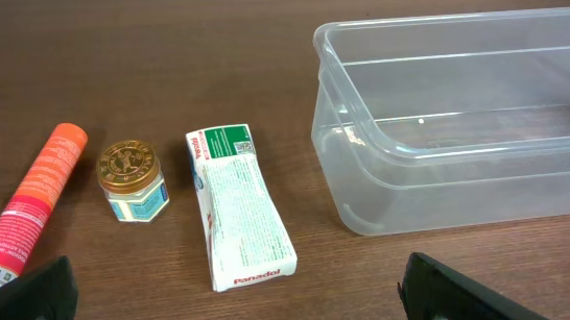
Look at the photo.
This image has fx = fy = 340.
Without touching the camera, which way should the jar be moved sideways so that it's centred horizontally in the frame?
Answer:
right
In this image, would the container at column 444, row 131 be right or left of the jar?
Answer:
right
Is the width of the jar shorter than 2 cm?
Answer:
no
